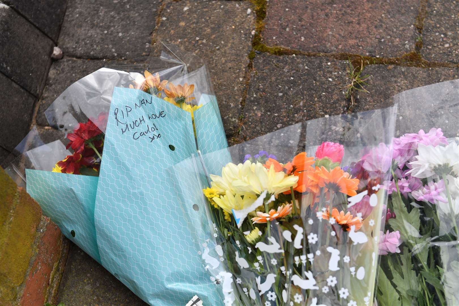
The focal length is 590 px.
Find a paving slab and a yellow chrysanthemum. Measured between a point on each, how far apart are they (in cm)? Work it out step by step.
Paving slab: at (292, 92), depth ≈ 101.6 cm
Yellow chrysanthemum: at (251, 180), depth ≈ 63.8 cm
Gap across the image ≈ 15.7 cm
Depth gap = 101.6 - 63.8 = 37.8 cm
Distance = √(gap across the image² + depth gap²) = √(15.7² + 37.8²) = 40.9 cm
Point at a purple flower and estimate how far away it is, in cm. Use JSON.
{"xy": [412, 143], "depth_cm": 69.4}
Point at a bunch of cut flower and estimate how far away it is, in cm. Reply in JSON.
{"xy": [94, 128], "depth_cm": 76.3}
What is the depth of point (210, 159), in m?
0.750
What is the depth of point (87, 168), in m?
0.784
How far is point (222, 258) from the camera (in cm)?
68.0
